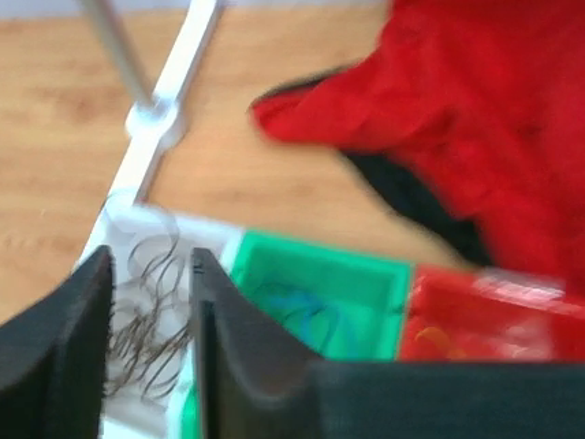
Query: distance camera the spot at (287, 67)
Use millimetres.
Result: 624
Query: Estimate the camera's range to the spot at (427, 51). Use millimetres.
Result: 523
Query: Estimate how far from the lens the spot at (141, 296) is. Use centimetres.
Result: 47.5
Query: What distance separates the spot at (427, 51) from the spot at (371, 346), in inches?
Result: 9.9
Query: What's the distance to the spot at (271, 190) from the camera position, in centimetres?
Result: 55.4
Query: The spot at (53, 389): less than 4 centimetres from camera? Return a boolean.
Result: False
